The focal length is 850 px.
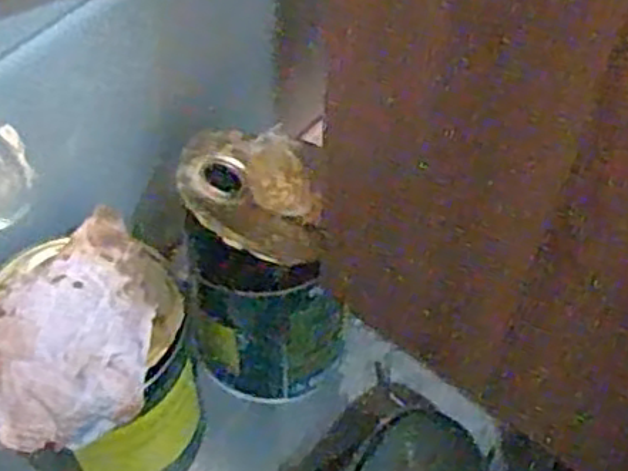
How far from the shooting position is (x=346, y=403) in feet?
2.697

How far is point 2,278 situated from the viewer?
67.4 cm

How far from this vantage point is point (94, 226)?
2.073 ft

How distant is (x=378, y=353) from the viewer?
2.720 feet

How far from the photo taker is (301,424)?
0.816 metres

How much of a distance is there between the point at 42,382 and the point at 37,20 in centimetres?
23.7

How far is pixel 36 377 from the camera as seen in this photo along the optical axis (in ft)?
1.937

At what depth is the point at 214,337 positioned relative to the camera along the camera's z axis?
788mm

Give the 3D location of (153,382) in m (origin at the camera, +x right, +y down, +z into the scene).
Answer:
(-0.116, 0.108, 0.618)

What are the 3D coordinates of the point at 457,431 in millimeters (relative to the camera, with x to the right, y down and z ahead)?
(115, 157, 662)

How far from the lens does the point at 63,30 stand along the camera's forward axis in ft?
1.900

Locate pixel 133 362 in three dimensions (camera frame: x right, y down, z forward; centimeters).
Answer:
(-12.8, 9.2, 60.9)

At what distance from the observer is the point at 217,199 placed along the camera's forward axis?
0.690 metres
